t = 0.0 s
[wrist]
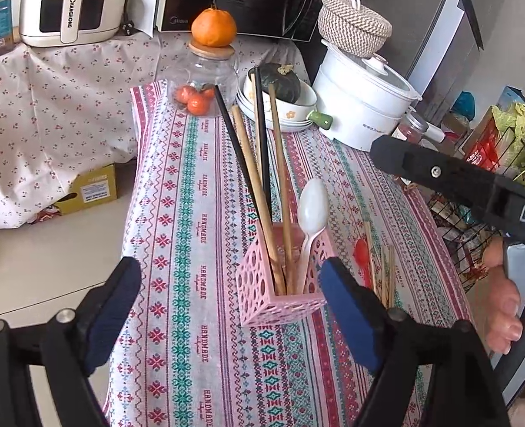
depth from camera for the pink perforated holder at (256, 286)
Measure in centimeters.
~23 centimetres
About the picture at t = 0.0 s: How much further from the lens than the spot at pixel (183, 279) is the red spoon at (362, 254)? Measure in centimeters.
~11 centimetres
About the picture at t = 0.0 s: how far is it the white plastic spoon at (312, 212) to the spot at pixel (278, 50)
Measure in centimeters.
~62 centimetres
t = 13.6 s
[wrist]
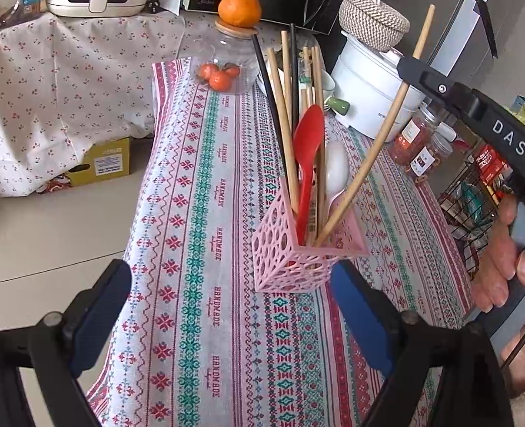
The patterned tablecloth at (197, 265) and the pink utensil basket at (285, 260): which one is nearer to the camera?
the pink utensil basket
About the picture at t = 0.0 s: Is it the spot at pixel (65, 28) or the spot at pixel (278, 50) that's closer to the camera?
the spot at pixel (65, 28)
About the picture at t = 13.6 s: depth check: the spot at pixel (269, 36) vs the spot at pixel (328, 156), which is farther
the spot at pixel (269, 36)
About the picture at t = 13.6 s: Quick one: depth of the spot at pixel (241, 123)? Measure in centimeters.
~42 centimetres
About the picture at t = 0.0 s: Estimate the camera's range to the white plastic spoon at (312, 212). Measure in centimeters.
~24 centimetres
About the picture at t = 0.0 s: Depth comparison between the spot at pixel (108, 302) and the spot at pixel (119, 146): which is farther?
the spot at pixel (119, 146)
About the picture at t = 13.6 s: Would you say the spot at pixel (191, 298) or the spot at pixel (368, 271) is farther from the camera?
the spot at pixel (368, 271)
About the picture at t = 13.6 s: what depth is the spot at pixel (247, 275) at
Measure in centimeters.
~28 centimetres
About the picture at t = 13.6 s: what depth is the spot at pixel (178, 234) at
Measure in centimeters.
~27 centimetres
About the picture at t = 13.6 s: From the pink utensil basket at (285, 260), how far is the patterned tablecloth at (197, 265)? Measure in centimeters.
~10 centimetres
